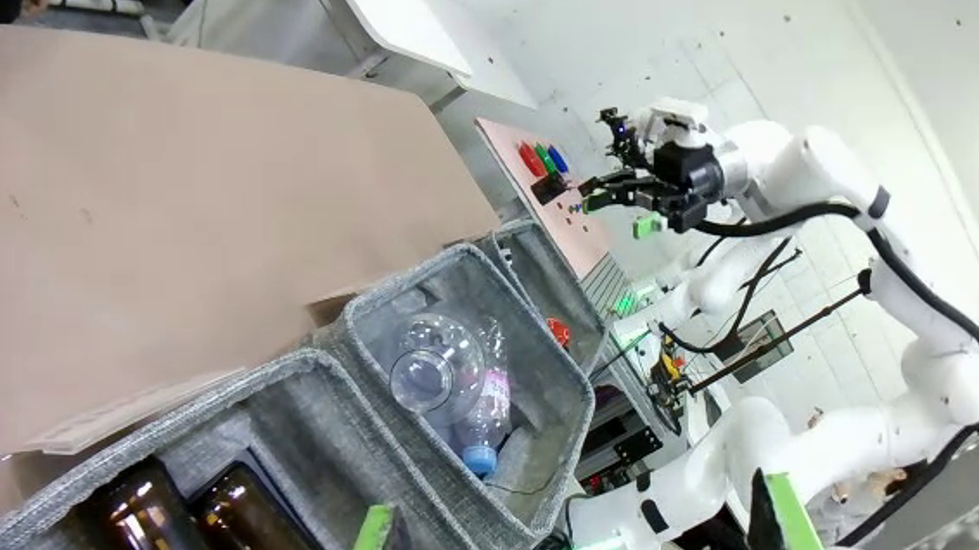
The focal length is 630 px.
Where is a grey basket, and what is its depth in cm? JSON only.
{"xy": [547, 381], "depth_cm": 69.3}
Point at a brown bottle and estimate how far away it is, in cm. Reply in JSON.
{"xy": [147, 537], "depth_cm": 23.0}
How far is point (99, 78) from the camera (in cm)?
37.6
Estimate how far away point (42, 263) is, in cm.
28.0
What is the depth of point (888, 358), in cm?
318.9
